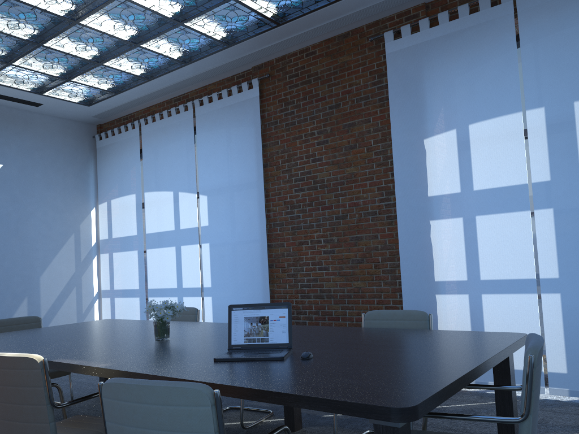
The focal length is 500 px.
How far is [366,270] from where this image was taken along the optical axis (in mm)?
5663

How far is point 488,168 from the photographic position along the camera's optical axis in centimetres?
480

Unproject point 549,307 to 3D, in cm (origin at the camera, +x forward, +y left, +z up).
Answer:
(447, -232, -63)

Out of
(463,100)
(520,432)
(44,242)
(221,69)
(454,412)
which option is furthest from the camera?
(44,242)

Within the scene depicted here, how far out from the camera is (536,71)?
4.55 meters

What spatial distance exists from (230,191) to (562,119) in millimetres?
4038

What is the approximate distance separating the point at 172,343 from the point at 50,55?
444 cm

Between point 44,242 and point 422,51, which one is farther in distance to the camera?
point 44,242

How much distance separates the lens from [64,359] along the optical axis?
3.06 m

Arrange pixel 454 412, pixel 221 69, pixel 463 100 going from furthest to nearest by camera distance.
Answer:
pixel 221 69 → pixel 463 100 → pixel 454 412

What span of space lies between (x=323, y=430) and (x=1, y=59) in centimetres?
571

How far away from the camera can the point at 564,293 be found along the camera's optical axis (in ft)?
14.4

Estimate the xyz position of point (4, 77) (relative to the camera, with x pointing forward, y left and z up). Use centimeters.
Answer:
(667, 380, 212)

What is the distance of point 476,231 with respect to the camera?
4.86m

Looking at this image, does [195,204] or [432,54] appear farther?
[195,204]

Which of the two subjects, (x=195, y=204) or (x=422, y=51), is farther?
(x=195, y=204)

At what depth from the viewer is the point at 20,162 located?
308 inches

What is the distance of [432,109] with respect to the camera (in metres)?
5.14

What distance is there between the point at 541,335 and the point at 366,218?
2143 millimetres

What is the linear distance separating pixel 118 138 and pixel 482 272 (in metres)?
6.27

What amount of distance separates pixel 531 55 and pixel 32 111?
23.7 ft

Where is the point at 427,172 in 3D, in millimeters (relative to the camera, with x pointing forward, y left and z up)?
(5163, -1425, 669)

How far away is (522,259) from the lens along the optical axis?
4609 mm
